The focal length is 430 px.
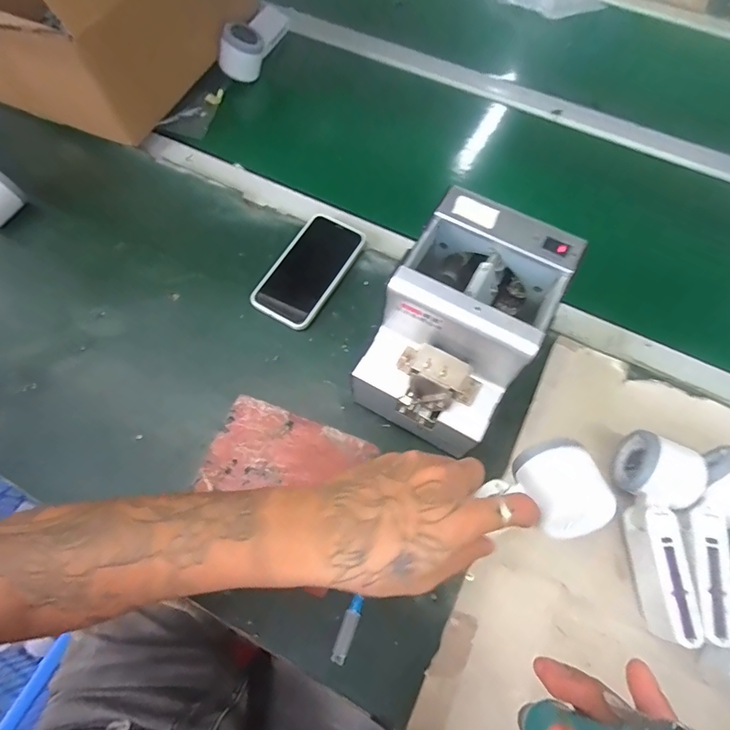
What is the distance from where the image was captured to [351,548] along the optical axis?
0.245 m

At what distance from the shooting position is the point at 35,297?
0.517m

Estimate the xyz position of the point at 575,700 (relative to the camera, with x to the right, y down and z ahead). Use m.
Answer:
(0.112, 0.178, 0.226)

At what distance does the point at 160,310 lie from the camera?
48.8 cm

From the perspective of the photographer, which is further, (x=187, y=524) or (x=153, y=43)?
(x=153, y=43)

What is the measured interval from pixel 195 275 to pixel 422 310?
0.302 m

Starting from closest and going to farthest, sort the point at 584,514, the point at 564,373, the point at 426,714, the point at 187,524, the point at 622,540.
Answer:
1. the point at 187,524
2. the point at 584,514
3. the point at 426,714
4. the point at 622,540
5. the point at 564,373

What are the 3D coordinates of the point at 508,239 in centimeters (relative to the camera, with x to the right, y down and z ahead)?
(11.9, -10.5, 35.5)

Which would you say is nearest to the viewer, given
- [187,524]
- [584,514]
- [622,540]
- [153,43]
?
[187,524]

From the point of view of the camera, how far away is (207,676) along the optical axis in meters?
0.476

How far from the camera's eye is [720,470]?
37.1cm

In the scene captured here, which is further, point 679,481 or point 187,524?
point 679,481

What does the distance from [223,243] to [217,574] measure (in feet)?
1.295

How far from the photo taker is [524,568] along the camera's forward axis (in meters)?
0.382

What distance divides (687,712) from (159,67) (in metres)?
1.028

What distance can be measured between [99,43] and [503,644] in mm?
841

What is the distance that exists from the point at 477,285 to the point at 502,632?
295mm

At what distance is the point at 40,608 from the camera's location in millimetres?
247

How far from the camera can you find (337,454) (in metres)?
0.381

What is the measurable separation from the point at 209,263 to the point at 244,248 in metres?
0.047

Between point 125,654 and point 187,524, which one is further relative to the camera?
point 125,654

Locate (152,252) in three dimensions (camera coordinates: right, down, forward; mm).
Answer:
(-249, -132, 499)

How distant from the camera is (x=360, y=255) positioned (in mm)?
513
